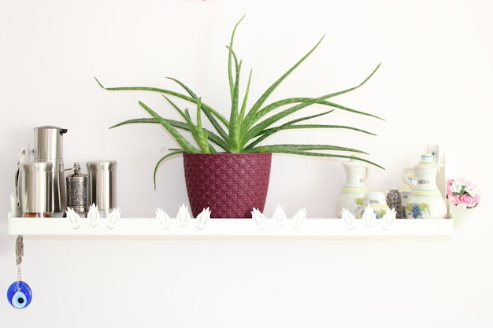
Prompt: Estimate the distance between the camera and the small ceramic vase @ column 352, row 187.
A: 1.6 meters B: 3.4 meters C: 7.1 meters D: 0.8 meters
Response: A

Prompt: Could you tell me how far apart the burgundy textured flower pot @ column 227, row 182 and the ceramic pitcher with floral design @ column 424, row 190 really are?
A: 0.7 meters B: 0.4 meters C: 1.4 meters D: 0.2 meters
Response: B

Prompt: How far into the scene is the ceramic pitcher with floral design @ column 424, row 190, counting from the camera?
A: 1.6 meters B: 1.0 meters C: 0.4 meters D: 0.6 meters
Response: A

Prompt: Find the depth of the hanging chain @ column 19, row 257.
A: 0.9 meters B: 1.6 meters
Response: B

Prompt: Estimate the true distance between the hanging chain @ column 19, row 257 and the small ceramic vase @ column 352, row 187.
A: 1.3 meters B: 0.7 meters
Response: B

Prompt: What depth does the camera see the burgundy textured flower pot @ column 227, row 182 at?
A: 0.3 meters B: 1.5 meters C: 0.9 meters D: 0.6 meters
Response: B

